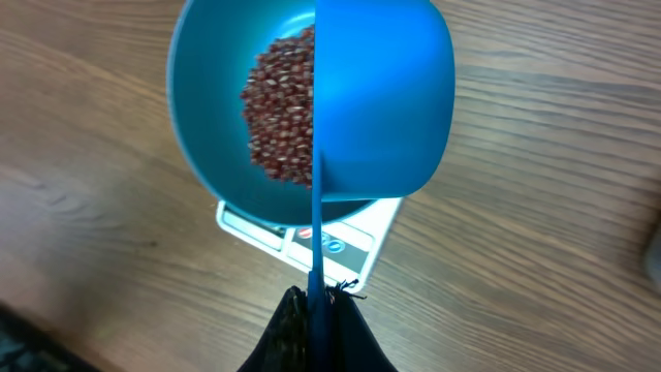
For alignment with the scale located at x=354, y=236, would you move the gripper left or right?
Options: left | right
right
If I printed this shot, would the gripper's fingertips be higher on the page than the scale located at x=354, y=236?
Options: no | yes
no
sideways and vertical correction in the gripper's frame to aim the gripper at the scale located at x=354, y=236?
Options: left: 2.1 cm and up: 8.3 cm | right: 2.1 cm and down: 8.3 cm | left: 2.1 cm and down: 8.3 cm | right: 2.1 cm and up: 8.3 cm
right: 2.1 cm and down: 8.3 cm
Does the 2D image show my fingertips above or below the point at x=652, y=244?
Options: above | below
below
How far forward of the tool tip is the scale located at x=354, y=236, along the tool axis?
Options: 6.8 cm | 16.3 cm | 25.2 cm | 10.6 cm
16.3 cm
